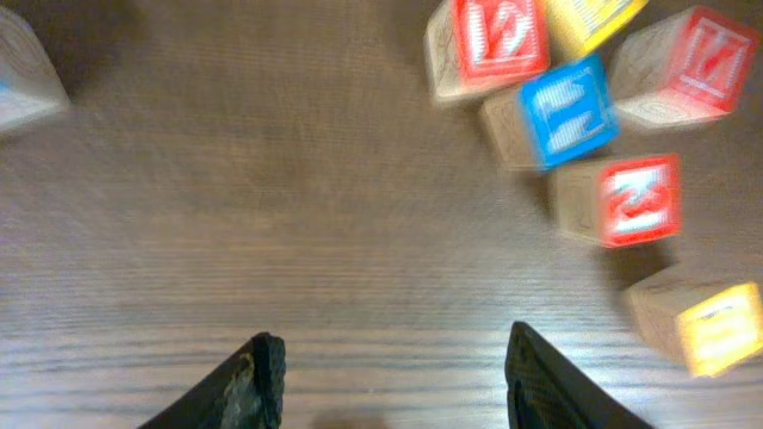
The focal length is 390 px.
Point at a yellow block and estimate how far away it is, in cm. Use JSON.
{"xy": [721, 323], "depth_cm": 15.2}
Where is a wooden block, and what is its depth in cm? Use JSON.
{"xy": [615, 194], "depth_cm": 13.8}
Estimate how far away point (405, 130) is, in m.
0.154
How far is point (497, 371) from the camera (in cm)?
17.3
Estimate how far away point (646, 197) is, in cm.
14.0
